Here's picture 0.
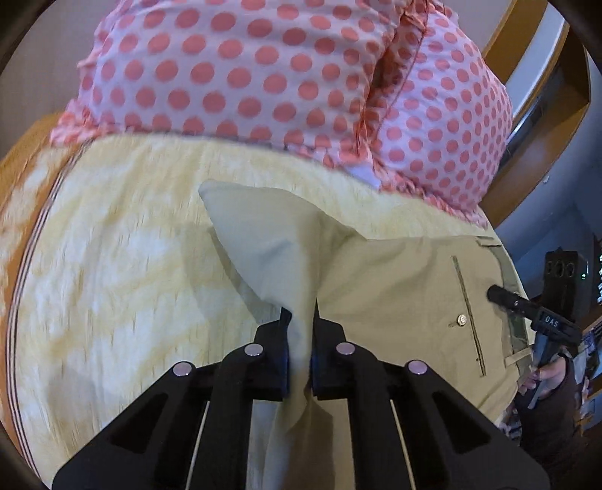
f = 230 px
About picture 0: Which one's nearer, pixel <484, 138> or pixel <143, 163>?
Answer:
Pixel <143, 163> is nearer the lens.
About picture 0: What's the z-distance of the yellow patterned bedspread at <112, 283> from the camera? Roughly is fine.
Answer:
About 12 centimeters.
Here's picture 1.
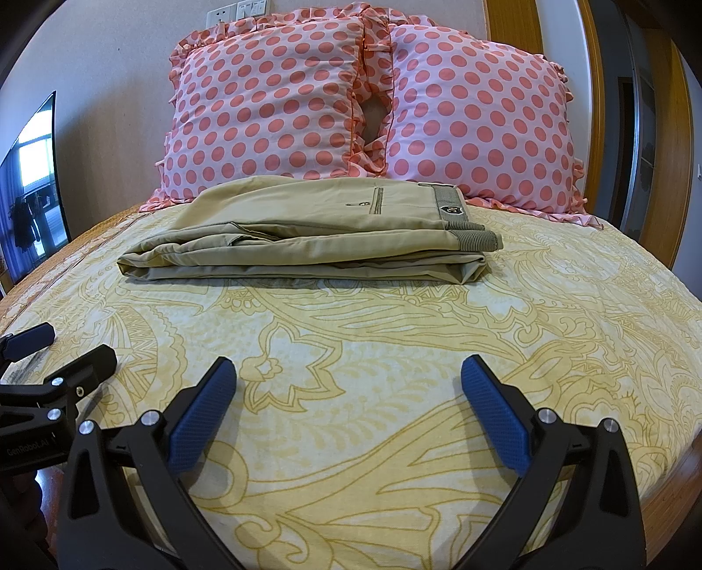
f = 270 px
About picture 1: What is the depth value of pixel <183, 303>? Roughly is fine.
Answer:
Pixel <183, 303> sits about 15 centimeters away.
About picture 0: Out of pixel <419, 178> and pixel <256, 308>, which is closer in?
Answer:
Pixel <256, 308>.
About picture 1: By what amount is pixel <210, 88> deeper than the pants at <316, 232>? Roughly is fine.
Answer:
Something like 19 centimeters.
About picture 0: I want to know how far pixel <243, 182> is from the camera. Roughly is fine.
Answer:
Pixel <243, 182> sits about 22 centimeters away.
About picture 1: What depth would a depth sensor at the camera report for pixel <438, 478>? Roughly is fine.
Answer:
Maybe 7 centimeters.
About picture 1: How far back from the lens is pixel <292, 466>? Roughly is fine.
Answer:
Around 8 centimeters.
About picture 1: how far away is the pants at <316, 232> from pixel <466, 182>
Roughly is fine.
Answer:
Straight line: 32 centimeters.
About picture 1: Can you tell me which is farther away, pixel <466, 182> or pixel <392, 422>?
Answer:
My answer is pixel <466, 182>.
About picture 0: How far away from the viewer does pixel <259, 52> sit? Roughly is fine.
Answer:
Close to 19 centimeters.
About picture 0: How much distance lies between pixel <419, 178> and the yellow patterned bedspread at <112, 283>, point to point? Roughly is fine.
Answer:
Around 46 centimeters, point to point.
